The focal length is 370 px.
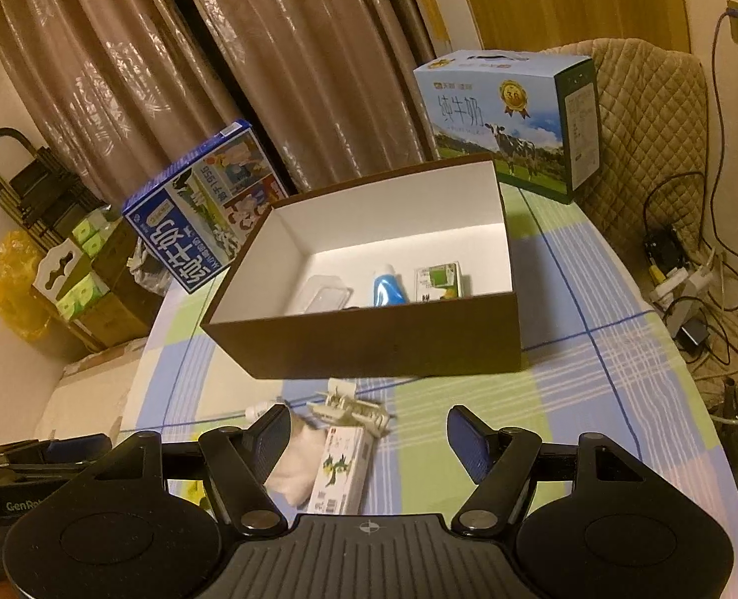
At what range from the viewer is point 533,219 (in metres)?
0.49

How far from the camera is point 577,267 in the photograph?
0.41 metres

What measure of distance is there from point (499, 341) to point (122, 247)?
1408mm

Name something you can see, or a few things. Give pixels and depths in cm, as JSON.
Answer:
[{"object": "long white carton", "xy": [341, 472], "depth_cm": 32.2}, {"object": "brown box", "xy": [370, 343], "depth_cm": 35.8}]

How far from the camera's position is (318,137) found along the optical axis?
1.52 m

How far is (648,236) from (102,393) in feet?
5.84

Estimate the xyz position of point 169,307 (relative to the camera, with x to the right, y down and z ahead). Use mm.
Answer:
(-420, 11, 705)

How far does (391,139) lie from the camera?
1516 mm

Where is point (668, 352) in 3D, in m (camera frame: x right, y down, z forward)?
(0.310, 0.049, 0.291)

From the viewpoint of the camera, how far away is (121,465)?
65 millimetres

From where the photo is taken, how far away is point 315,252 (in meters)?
0.62

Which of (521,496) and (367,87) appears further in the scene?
(367,87)

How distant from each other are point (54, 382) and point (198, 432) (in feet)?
5.20

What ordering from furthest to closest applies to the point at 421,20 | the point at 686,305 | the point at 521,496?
1. the point at 421,20
2. the point at 686,305
3. the point at 521,496

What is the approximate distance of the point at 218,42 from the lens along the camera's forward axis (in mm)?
1150

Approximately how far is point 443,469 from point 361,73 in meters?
1.48

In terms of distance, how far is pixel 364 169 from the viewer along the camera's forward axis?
1.60 m

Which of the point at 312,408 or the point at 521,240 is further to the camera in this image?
the point at 521,240
